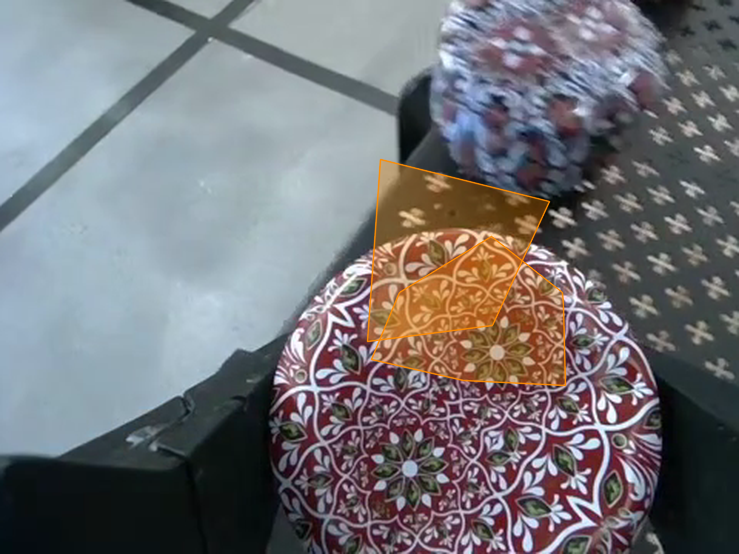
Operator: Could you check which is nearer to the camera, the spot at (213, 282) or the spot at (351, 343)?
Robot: The spot at (351, 343) is nearer the lens.
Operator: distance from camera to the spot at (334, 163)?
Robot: Roughly 1.39 metres.
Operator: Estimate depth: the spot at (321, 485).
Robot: It's roughly 0.07 metres from the lens.
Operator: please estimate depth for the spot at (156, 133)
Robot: 1.52 metres.
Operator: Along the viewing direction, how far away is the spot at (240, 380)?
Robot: Maybe 0.08 metres.
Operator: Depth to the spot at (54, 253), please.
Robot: Its depth is about 1.38 metres.
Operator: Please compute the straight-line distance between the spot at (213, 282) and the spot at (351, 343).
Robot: They're about 1.27 metres apart.
